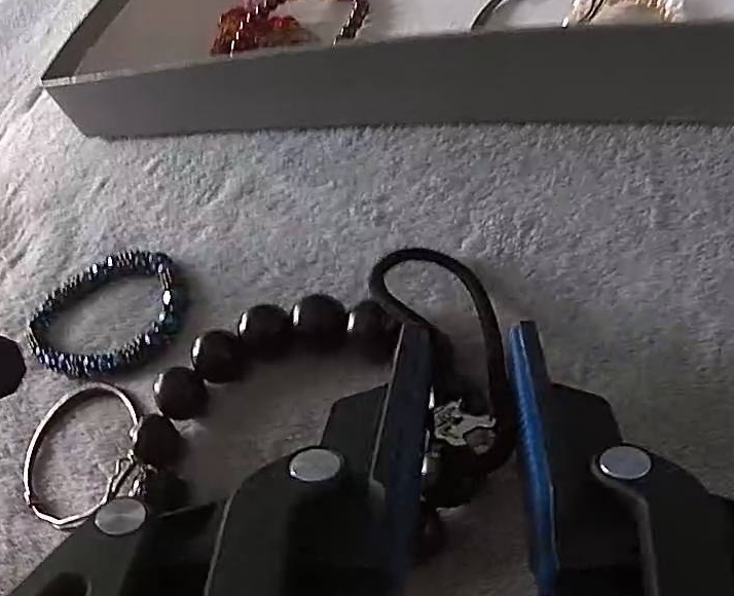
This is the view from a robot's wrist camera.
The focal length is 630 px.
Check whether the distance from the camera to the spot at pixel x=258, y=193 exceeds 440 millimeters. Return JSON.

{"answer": false}

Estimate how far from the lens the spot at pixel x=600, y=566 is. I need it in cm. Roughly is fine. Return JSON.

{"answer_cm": 7}

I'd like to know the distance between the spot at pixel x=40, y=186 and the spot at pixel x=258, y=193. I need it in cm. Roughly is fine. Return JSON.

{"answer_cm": 13}

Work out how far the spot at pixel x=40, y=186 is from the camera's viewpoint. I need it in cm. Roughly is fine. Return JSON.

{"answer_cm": 26}

